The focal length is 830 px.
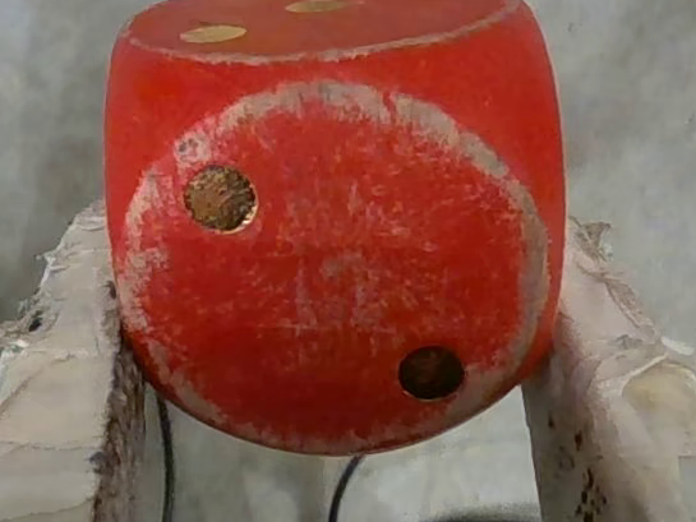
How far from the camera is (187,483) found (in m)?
0.517

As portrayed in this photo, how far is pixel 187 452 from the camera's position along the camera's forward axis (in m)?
0.514

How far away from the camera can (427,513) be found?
1.744 feet

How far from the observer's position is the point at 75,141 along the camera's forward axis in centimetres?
46.8

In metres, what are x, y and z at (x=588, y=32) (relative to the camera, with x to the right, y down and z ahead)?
(0.131, -0.126, 0.473)

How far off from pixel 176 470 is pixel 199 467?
15mm

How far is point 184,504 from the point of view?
0.521m

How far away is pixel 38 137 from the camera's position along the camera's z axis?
46.6cm

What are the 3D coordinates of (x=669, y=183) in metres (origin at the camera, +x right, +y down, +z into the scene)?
(0.182, -0.044, 0.494)

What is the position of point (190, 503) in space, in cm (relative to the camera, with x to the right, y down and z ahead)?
(-10.2, 15.6, 52.1)

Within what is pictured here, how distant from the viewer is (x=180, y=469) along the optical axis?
51.5cm

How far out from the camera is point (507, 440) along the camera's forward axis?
0.525 m

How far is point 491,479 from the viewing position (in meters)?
0.528
